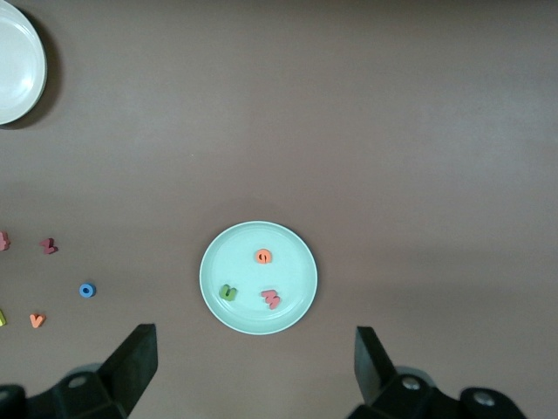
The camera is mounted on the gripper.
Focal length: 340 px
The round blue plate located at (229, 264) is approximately 19.8 centimetres in width.
